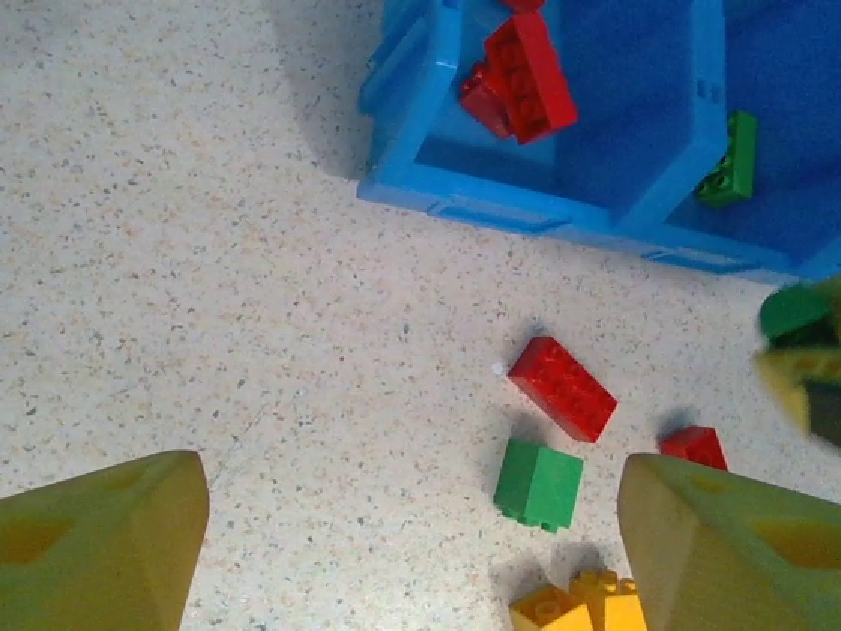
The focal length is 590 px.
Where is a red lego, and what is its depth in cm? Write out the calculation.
Pixel: (547, 374)
Opposite edges: (524, 351), (603, 427)
Size in pixels = sqrt((603 - 524)^2 + (427 - 351)^2) = 110 px
True size ≈ 6.6 cm
Distance = focal length * true size / size in pixels = 590 * 6.6 / 110 = 35.4 cm
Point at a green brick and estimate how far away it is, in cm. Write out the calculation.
Pixel: (538, 487)
Opposite edges: (500, 476), (576, 495)
Size in pixels = sqrt((576 - 500)^2 + (495 - 476)^2) = 78 px
True size ≈ 4.2 cm
Distance = focal length * true size / size in pixels = 590 * 4.2 / 78 = 31.8 cm
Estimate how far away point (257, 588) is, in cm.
28.4
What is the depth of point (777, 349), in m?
0.275
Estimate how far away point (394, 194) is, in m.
0.293
